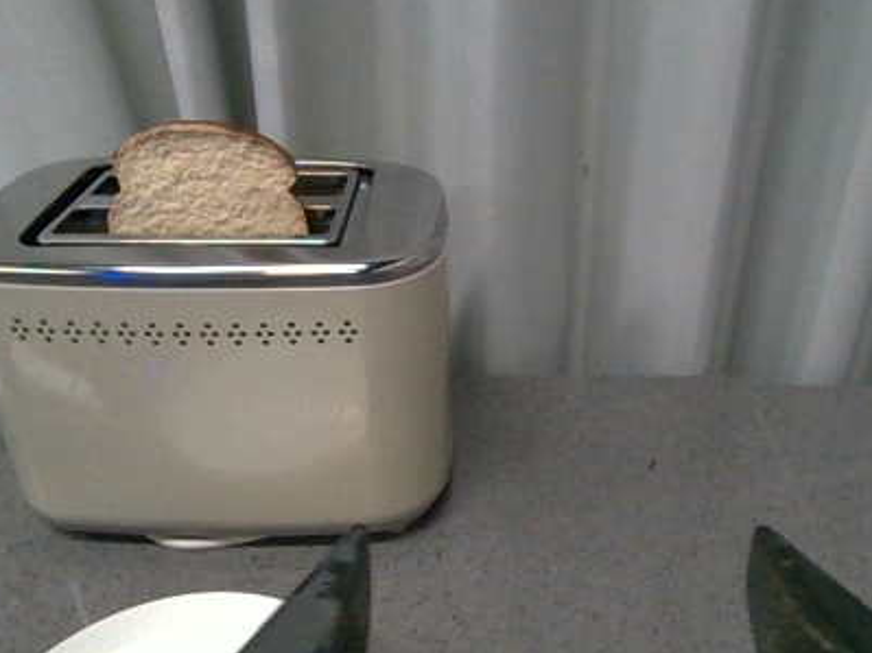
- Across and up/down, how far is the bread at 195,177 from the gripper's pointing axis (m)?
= left 0.151, down 0.076
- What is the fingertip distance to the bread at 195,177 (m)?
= 0.395
